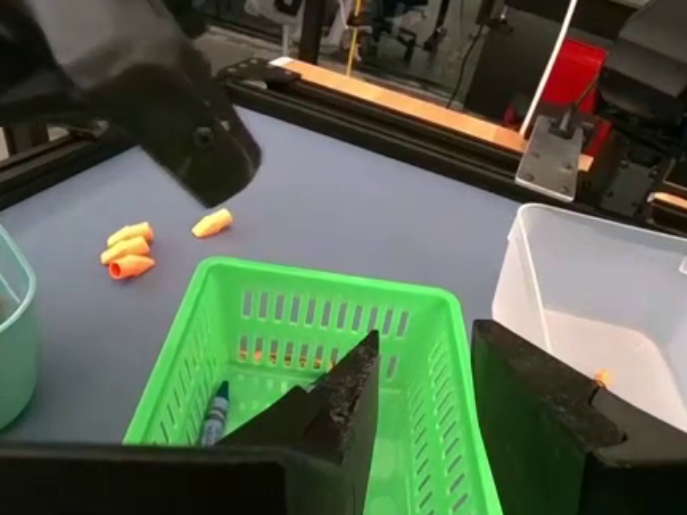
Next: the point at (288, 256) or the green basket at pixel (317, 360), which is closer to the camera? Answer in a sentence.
The green basket at pixel (317, 360) is nearer the lens.

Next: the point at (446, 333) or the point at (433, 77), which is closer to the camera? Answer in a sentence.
The point at (446, 333) is nearer the lens.

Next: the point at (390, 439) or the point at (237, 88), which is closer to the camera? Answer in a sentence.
The point at (390, 439) is nearer the lens.

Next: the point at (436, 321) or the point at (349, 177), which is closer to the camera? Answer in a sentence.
The point at (436, 321) is nearer the lens.

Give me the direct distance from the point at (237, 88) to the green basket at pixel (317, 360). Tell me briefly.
Best guess: 12.7 in.

